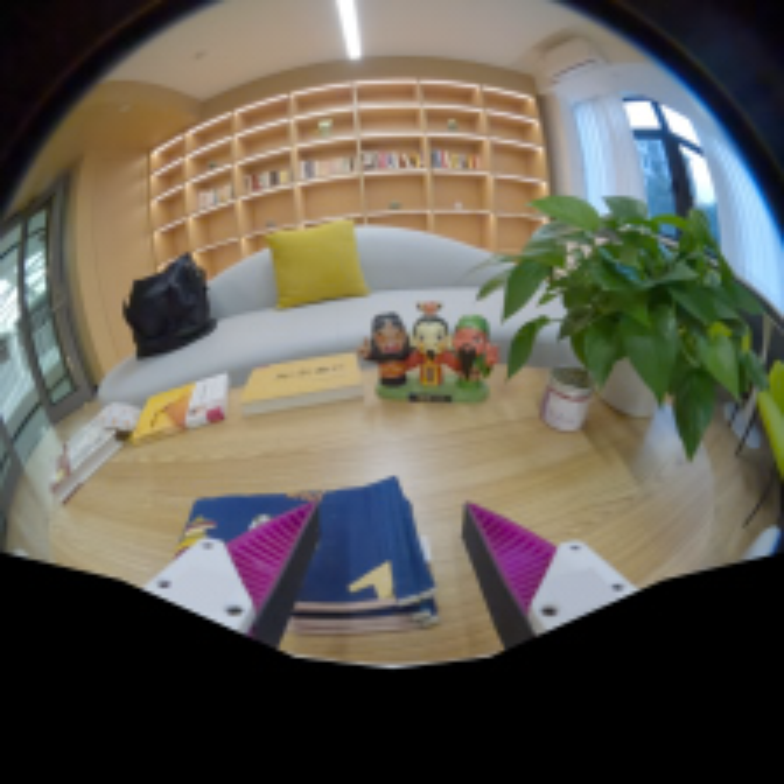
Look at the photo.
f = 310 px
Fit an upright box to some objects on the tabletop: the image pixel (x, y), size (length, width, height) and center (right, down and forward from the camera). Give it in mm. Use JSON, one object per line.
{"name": "dark blue book", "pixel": [369, 554], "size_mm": [132, 112, 17], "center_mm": [-29, 139, 255]}

